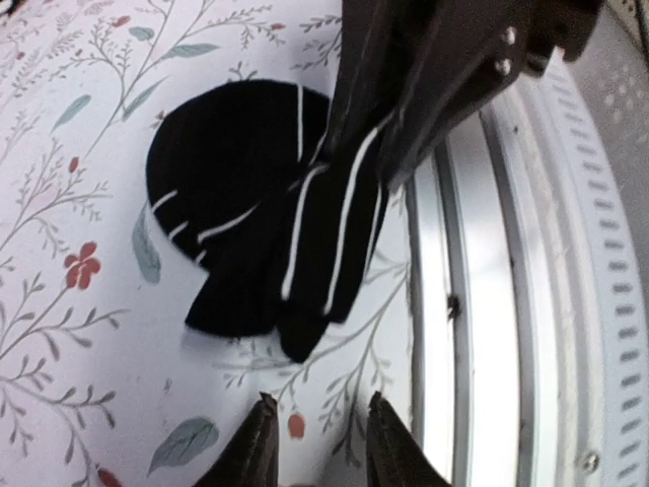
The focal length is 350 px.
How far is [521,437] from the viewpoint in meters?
0.10

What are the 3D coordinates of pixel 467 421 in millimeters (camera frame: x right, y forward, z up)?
(50, 101, -63)

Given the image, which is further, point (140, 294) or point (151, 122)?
point (151, 122)

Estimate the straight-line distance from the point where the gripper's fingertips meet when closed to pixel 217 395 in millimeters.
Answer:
33

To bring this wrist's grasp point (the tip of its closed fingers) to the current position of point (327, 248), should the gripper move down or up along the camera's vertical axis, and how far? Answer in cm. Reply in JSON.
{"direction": "up", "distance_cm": 4.9}

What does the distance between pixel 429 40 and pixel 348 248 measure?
6.2 cm

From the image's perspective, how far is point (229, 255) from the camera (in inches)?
4.14

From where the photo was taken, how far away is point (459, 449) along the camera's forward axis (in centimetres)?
9.7

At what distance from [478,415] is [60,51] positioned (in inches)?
11.00

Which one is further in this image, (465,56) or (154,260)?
(154,260)

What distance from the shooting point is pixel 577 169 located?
141mm

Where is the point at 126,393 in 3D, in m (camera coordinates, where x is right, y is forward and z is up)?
(-0.064, 0.094, -0.051)

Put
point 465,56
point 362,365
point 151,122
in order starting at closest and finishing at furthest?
point 465,56
point 362,365
point 151,122

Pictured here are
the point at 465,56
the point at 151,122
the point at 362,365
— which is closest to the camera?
the point at 465,56

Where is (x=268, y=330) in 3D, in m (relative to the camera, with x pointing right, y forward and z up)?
(-0.016, 0.102, -0.028)

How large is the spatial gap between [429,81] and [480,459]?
122 mm

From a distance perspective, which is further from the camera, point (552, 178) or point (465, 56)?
point (552, 178)

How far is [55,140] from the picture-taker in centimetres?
12.5

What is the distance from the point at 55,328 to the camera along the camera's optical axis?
0.321 ft

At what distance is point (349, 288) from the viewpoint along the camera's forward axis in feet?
0.31

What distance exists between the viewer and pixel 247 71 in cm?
14.4

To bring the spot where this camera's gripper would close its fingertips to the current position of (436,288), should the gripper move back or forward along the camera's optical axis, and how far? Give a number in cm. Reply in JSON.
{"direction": "forward", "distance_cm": 2.2}

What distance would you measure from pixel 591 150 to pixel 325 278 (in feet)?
0.56

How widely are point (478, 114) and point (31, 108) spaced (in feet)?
0.76

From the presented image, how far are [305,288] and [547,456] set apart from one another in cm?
11.4

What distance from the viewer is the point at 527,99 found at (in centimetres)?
15.4

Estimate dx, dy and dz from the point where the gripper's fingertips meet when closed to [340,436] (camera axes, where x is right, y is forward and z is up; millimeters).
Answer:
(6, 2, -10)
